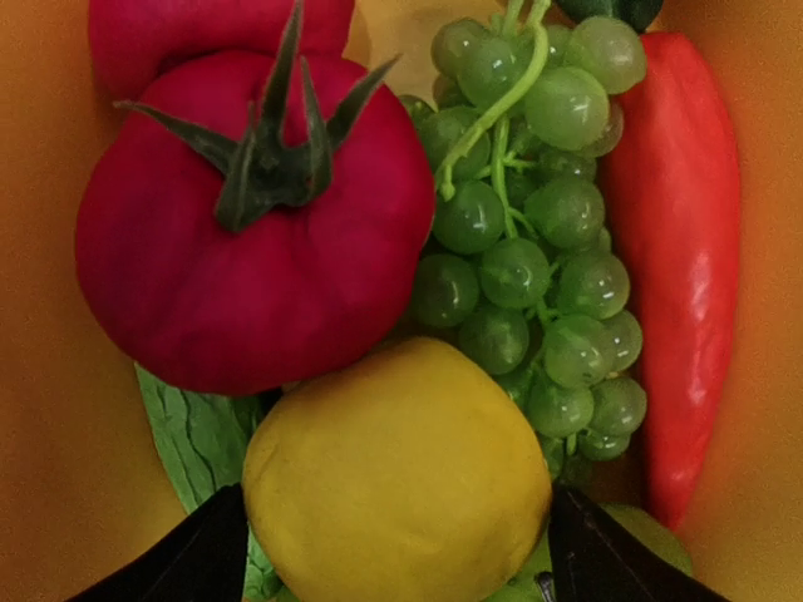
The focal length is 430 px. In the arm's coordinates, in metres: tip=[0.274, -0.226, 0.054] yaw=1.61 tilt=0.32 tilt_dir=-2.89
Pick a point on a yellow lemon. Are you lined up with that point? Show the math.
Yellow lemon: at (397, 485)
Going straight down, the gripper lands at: (398, 511)
Error right in the image: about 0.001 m
Error up in the image: about 0.016 m
Image right, in the arm's axes = (cos(yaw), sin(yaw)) = (cos(1.61), sin(1.61)) = (-0.039, 0.999)
Image up, in the arm's axes = (-sin(yaw), cos(yaw)) = (-0.999, -0.039)
Move = error right * image right + error up * image up = 0.001 * (-0.039, 0.999) + 0.016 * (-0.999, -0.039) = (-0.016, 0.000) m
Target = tip + move = (0.274, -0.226) + (-0.016, 0.000) = (0.258, -0.226) m
Length of the move = sqrt((-0.016)^2 + 0.000^2) = 0.016 m
Lined up (within 0.02 m)? 0.016 < 0.02, so yes
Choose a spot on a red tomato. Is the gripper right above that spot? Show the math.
Red tomato: at (260, 307)
Going straight down, the gripper lands at: (398, 511)
Error right in the image: about -0.022 m
Error up in the image: about 0.052 m
Image right, in the arm's axes = (cos(yaw), sin(yaw)) = (cos(1.61), sin(1.61)) = (-0.039, 0.999)
Image up, in the arm's axes = (-sin(yaw), cos(yaw)) = (-0.999, -0.039)
Move = error right * image right + error up * image up = -0.022 * (-0.039, 0.999) + 0.052 * (-0.999, -0.039) = (-0.051, -0.024) m
Target = tip + move = (0.274, -0.226) + (-0.051, -0.024) = (0.223, -0.250) m
Length of the move = sqrt((-0.051)^2 + (-0.024)^2) = 0.056 m
Lined up (within 0.02 m)? 0.056 >= 0.02, so no
